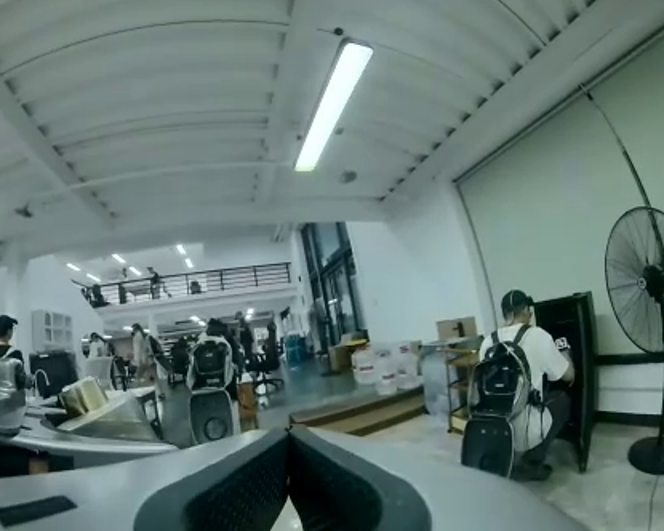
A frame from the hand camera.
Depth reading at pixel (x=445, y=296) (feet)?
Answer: About 9.6 feet
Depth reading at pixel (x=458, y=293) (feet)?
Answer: About 9.0 feet
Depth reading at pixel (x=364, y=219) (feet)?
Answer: About 12.0 feet
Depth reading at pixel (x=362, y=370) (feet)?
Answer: About 10.5 feet
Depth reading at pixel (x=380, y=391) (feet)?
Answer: About 9.3 feet
